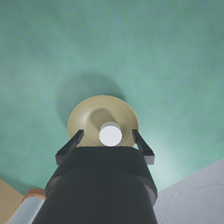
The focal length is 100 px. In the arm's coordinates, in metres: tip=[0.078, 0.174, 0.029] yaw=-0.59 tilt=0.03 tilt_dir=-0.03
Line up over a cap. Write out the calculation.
Cap: at (110, 133)
Going straight down, the gripper lands at: (108, 115)
Offset right in the image ≈ 0.005 m
Offset up in the image ≈ -0.035 m
Image right, in the arm's axes = (cos(yaw), sin(yaw)) = (cos(-0.59), sin(-0.59)) = (0.831, -0.556)
Image up, in the arm's axes = (-sin(yaw), cos(yaw)) = (0.556, 0.831)
Move = offset right × image right + offset up × image up = 0.005 × (0.831, -0.556) + (-0.035) × (0.556, 0.831) = (-0.015, -0.032) m
Goal = tip + move = (0.078, 0.174) + (-0.015, -0.032) = (0.063, 0.142) m
Length of the move = √((-0.015)² + (-0.032)²) = 0.035 m
Lined up to begin with (within 0.02 m)? 0.035 ≥ 0.02, so no
